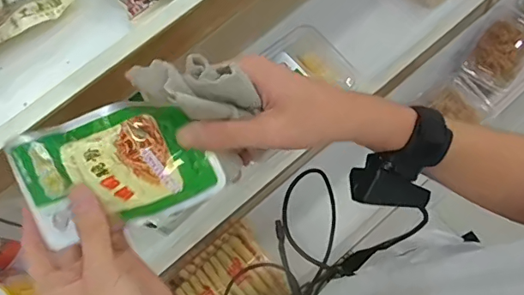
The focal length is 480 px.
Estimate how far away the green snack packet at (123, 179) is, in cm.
34.0
